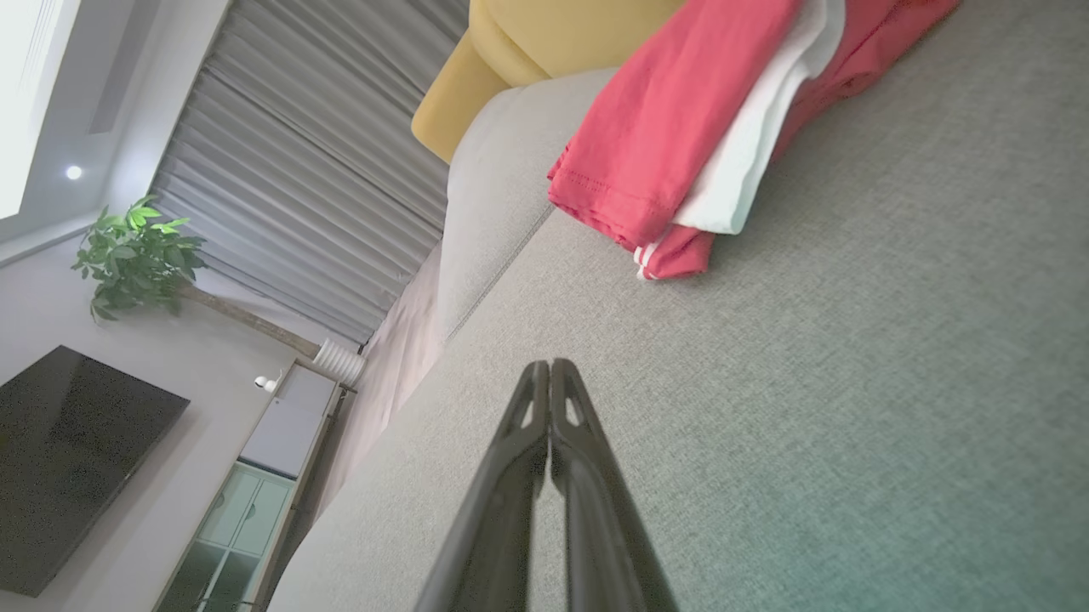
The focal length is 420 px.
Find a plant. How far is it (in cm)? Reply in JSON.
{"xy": [135, 256], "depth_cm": 257.7}
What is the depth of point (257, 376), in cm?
305.1
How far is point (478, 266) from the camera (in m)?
0.668
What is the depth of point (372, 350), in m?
3.594
